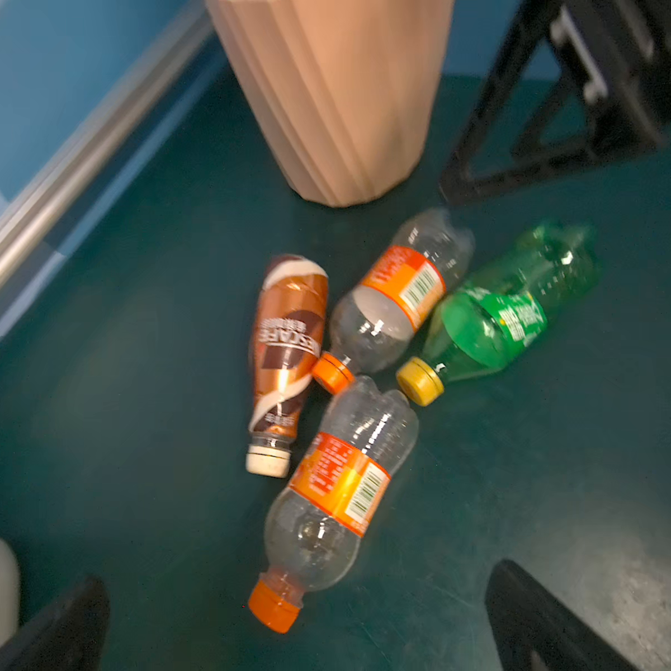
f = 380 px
(1) Test: the brown bottle at [289, 322] width greater than 90 millimetres?
Solution: No.
(2) How far does the brown bottle at [289, 322] sit from the green bottle at [486, 322] in mm?
Solution: 138 millimetres.
(3) Along whichever side is longest, how long is the brown bottle at [289, 322] in mm?
Solution: 161 millimetres.
